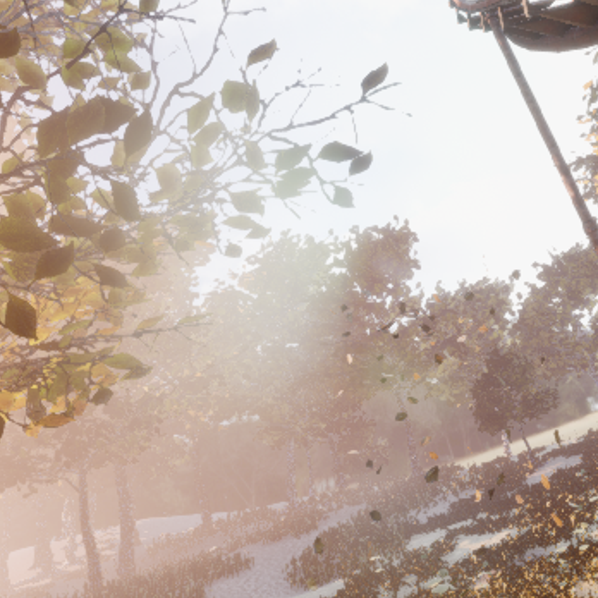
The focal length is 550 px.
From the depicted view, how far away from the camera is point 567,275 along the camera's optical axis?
200 ft

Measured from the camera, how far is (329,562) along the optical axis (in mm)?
37641

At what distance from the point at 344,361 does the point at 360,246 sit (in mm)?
13064

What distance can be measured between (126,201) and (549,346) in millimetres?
63725

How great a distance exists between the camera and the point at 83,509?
161ft

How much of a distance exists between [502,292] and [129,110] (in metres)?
66.5

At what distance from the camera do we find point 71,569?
79.0 m

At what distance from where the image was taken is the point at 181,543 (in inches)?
2884

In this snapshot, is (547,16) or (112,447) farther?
(112,447)

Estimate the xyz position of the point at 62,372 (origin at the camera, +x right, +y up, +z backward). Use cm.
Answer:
(-431, -121, -1164)

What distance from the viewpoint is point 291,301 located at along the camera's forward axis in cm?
8226

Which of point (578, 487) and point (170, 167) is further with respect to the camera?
point (578, 487)

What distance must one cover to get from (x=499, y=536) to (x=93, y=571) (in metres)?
32.7

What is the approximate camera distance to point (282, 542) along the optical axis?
2116 inches

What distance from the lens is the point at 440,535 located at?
32417mm

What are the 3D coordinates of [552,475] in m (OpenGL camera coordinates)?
(16.94, -11.40, -36.68)

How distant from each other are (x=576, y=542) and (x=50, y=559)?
234 ft

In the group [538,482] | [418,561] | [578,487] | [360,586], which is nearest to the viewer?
[360,586]

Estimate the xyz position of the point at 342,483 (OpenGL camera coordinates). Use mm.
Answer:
(6778, -24238, -80449)

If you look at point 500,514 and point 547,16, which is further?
point 500,514

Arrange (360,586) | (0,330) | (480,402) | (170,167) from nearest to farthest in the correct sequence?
(170,167) < (0,330) < (360,586) < (480,402)

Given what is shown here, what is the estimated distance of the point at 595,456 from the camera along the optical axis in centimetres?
3754

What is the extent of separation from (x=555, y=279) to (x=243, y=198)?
56.6 m
